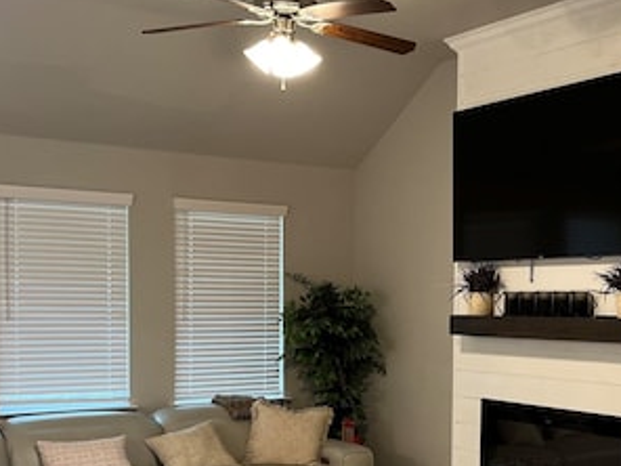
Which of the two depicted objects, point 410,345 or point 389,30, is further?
point 410,345

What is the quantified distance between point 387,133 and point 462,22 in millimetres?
1654

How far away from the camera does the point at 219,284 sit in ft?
23.3

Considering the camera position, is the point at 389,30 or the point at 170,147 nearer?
the point at 389,30

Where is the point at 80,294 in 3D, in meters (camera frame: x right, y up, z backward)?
(-1.46, -0.41, -6.59)

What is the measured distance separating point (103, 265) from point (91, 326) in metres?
0.40

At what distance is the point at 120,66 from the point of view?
602 cm

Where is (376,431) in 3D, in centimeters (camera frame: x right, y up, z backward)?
(48, -144, -715)

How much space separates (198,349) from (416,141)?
6.80 feet

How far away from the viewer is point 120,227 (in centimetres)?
676

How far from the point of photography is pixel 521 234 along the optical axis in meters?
5.33

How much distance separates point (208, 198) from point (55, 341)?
4.63 ft

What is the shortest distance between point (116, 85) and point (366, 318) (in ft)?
7.53

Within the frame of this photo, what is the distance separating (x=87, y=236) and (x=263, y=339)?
1471 mm

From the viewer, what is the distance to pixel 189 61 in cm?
608

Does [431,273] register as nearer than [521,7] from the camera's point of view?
No

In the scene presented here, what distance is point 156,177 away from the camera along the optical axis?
6862 mm

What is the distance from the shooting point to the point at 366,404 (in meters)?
7.22

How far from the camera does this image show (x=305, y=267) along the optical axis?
7.39 metres

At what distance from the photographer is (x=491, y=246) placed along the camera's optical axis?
5.55 m

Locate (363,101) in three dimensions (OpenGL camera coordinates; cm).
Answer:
(36, 86, -678)
